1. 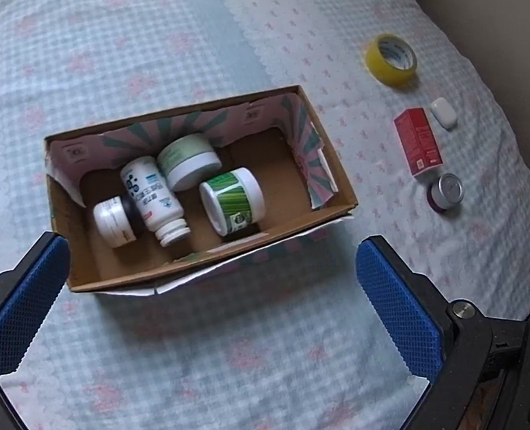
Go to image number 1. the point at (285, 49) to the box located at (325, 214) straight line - 0.31 meters
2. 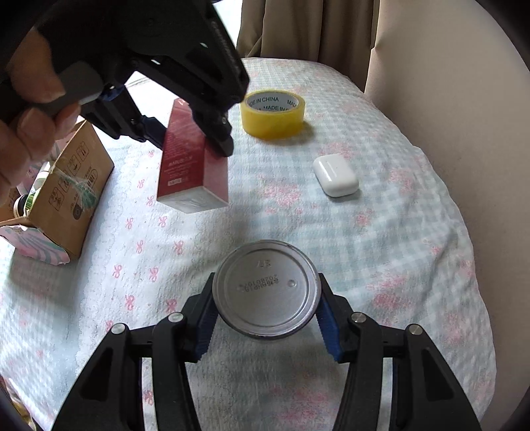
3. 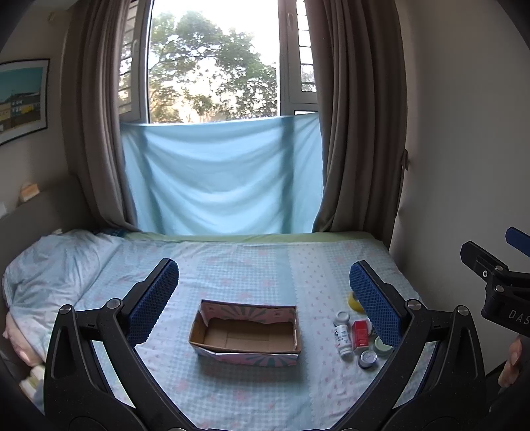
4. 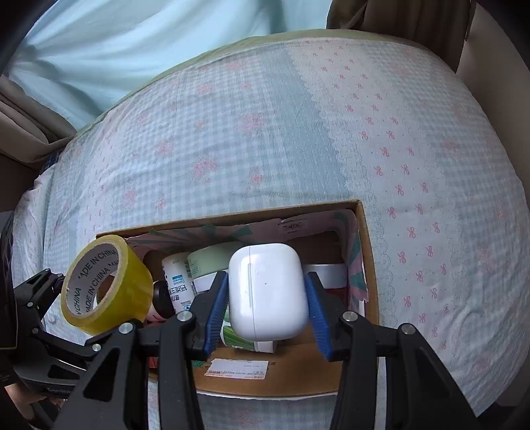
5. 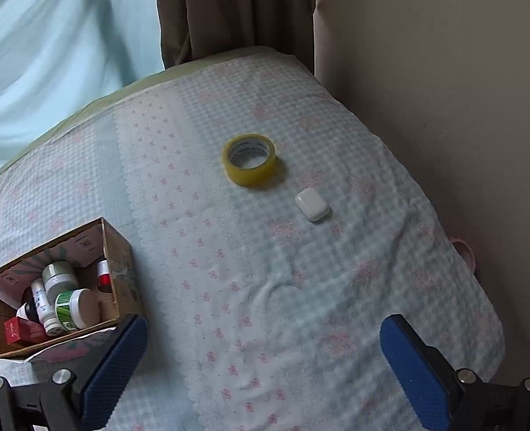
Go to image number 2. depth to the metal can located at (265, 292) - 0.09 meters
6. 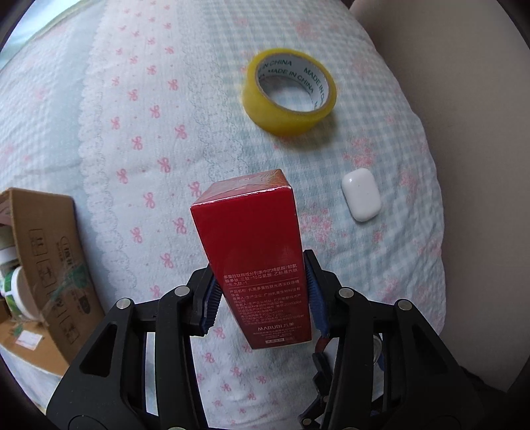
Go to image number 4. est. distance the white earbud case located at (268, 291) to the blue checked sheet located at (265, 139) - 0.24 meters
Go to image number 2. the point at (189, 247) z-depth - 0.18 meters
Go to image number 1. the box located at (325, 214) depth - 0.37 meters
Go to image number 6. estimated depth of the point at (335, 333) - 0.07 meters
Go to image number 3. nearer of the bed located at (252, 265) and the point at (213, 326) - The point at (213, 326)
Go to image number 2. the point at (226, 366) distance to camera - 0.13 meters
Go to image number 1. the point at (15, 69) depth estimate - 0.40 meters
